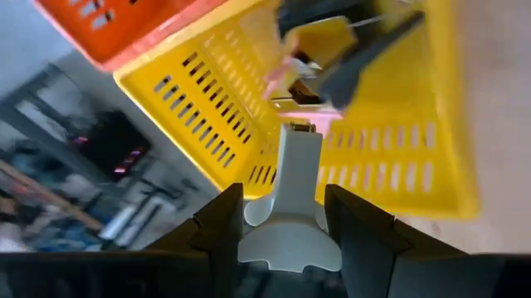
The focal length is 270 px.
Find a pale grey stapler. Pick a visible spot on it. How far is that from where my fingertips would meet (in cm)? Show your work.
Where the fingertips would meet: pixel (292, 198), depth ≈ 11.0 cm
Pale grey stapler: pixel (292, 206), depth ≈ 9.0 cm
Forward = object depth − fingertip depth = 9.0 − 11.0 = -2.0 cm
Right of the fingertips ≈ -0.2 cm
Down from the fingertips ≈ -0.1 cm
Total distance = √(forward² + right² + down²) = √((-2.0)² + (-0.2)² + (-0.1)²) = 2.0 cm
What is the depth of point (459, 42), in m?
0.112
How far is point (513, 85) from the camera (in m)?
0.115
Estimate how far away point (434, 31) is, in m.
0.067
